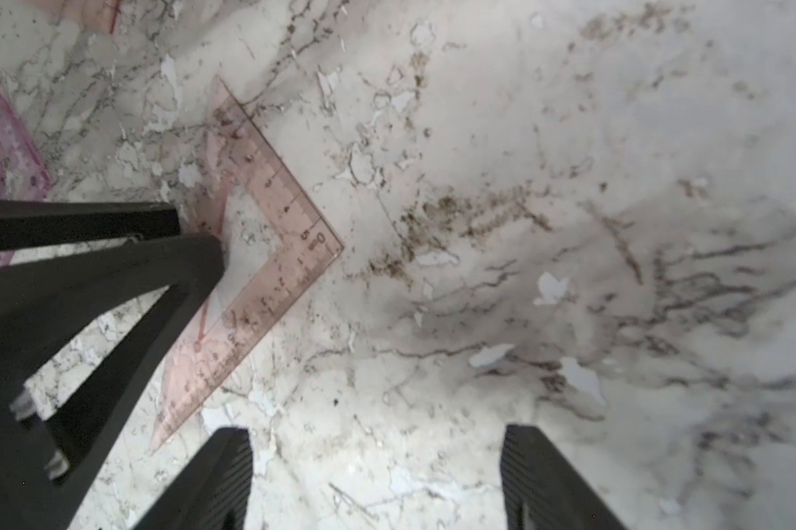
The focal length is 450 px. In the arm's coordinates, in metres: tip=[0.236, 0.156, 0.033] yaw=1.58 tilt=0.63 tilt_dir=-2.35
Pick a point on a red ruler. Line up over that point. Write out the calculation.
Red ruler: pixel (212, 345)
Going straight down, the gripper lands at: (417, 399)
Gap right in the picture ≈ -0.075 m
Gap up in the picture ≈ 0.003 m
Picture right, in the arm's axes = (cos(yaw), sin(yaw)) = (cos(1.58), sin(1.58)) = (-0.009, 1.000)
Picture up, in the arm's axes = (-sin(yaw), cos(yaw)) = (-1.000, -0.009)
Move = gap right × picture right + gap up × picture up = -0.075 × (-0.009, 1.000) + 0.003 × (-1.000, -0.009) = (-0.002, -0.075) m
New position = tip + move = (0.236, 0.156) + (-0.002, -0.075) = (0.234, 0.081) m
Distance to move = √((-0.002)² + (-0.075)²) = 0.075 m
Lined up already (within 0.02 m)? 0.075 ≥ 0.02, so no
